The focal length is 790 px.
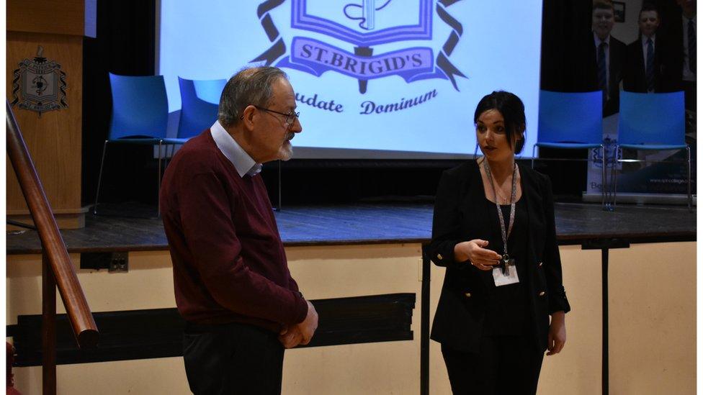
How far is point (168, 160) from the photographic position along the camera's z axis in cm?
568

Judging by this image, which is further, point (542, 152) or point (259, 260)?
point (542, 152)

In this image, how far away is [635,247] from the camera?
3904mm

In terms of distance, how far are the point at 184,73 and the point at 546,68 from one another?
3180 mm

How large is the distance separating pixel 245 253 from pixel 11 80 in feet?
8.56

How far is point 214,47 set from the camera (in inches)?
217

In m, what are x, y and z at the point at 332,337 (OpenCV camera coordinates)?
(-0.08, 0.60, 3.41)

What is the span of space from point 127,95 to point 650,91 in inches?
167

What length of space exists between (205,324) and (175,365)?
1541 millimetres

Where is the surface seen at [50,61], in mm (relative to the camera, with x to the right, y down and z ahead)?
(-1480, -670, 3908)

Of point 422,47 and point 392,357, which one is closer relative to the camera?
point 392,357

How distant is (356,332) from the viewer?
136 inches

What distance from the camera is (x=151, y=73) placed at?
5.70m

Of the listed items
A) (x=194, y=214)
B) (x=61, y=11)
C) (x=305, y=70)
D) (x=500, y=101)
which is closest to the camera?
(x=194, y=214)

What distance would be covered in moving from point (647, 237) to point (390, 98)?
2.52 m

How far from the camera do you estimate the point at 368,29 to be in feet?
19.3

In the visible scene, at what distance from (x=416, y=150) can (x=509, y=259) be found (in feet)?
12.7

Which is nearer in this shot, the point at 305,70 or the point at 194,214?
the point at 194,214

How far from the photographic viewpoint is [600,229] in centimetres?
399

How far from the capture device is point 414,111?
19.7ft

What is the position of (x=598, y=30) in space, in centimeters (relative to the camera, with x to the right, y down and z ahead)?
(211, -143, 678)

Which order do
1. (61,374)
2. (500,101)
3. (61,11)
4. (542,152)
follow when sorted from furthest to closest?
(542,152), (61,11), (61,374), (500,101)

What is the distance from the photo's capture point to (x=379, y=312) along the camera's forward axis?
348 centimetres
